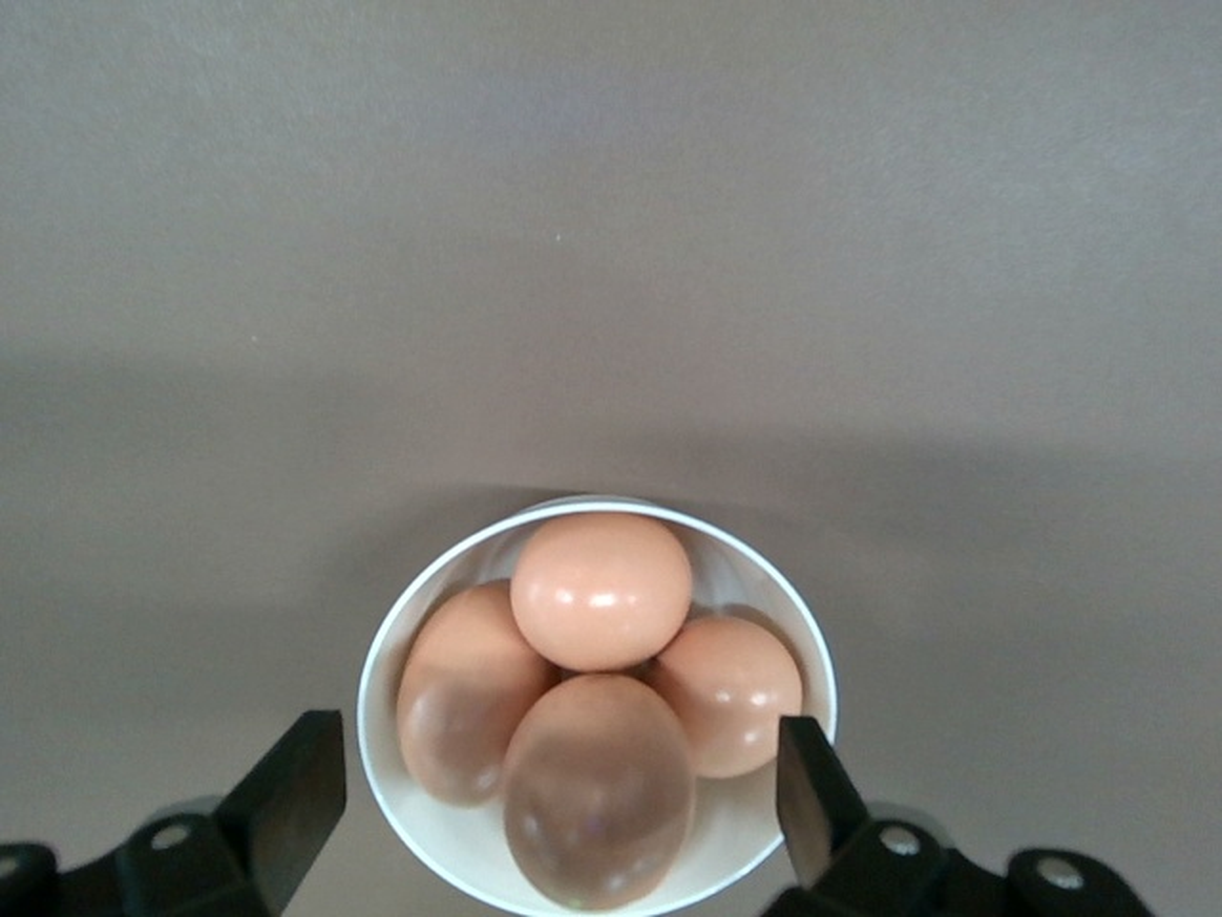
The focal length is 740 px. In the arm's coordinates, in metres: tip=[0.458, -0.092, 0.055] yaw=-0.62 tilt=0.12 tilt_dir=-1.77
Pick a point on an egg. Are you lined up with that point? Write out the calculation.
Egg: at (600, 782)
Spot straight below the gripper: (566, 730)
Offset right in the picture ≈ 0.007 m
Offset up in the picture ≈ -0.006 m
Picture right, in the arm's axes = (cos(yaw), sin(yaw)) = (cos(-0.62), sin(-0.62)) = (0.814, -0.581)
Picture up, in the arm's axes = (-sin(yaw), cos(yaw)) = (0.581, 0.814)
Move = offset right · picture right + offset up · picture up = 0.007 · (0.814, -0.581) + (-0.006) · (0.581, 0.814) = (0.002, -0.009) m
Target = tip + move = (0.458, -0.092) + (0.002, -0.009) = (0.460, -0.101) m
Distance to move = √(0.002² + (-0.009)²) = 0.009 m
Lined up (within 0.02 m)? 0.009 < 0.02, so yes
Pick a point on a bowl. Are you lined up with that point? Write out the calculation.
Bowl: at (461, 845)
Spot straight below the gripper: (566, 730)
Offset right in the picture ≈ -0.030 m
Offset up in the picture ≈ -0.048 m
Picture right, in the arm's axes = (cos(yaw), sin(yaw)) = (cos(-0.62), sin(-0.62)) = (0.814, -0.581)
Picture up, in the arm's axes = (-sin(yaw), cos(yaw)) = (0.581, 0.814)
Move = offset right · picture right + offset up · picture up = -0.030 · (0.814, -0.581) + (-0.048) · (0.581, 0.814) = (-0.052, -0.022) m
Target = tip + move = (0.458, -0.092) + (-0.052, -0.022) = (0.406, -0.114) m
Distance to move = √((-0.052)² + (-0.022)²) = 0.056 m
Lined up (within 0.02 m)? 0.056 ≥ 0.02, so no
